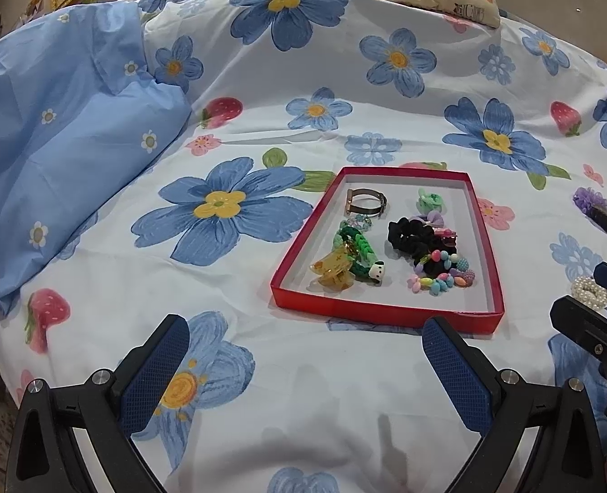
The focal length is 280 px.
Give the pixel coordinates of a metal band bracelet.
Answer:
(365, 202)

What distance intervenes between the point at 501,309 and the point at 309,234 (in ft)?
0.749

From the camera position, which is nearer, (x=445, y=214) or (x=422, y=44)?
(x=445, y=214)

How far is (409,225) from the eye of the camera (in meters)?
0.305

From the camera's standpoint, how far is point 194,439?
13.0cm

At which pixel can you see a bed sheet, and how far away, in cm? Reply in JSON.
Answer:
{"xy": [319, 392], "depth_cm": 15.0}

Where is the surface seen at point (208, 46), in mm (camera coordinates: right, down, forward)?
(-239, -497, 535)

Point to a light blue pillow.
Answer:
[57,144]

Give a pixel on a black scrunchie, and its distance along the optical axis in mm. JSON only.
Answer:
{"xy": [411, 234], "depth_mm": 304}

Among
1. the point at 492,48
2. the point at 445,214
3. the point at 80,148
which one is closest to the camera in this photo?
the point at 445,214

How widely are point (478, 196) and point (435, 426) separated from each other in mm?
367

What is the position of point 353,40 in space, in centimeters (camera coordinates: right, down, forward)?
(11.0, -45.3, 48.4)

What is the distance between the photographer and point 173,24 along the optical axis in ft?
1.679

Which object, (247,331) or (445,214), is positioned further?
(445,214)

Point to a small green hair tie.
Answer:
[428, 200]

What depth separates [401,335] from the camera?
18.8 cm

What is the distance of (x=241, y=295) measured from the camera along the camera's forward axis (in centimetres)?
27.4

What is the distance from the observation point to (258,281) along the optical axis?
11.30 inches

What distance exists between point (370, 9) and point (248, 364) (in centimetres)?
68.7

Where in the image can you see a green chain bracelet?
[355,252]

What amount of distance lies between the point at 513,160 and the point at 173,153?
2.448ft

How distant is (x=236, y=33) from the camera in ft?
1.671

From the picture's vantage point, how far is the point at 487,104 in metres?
0.503
